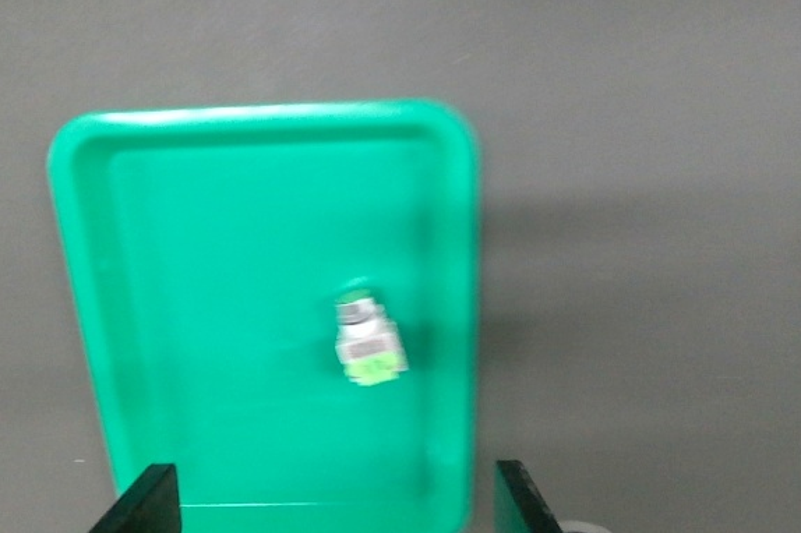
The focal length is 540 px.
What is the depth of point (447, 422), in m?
0.390
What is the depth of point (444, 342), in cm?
37.3
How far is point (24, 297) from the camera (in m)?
0.389
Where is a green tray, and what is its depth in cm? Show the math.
Pixel: (218, 225)
Edges: (82, 334), (475, 322)
Apparent size = √((475 - 82)² + (334 - 322)²) = 393 px
Real size ≈ 26.7 cm
Depth = focal length · real size / apparent size = 540 · 26.7 / 393 = 36.7 cm
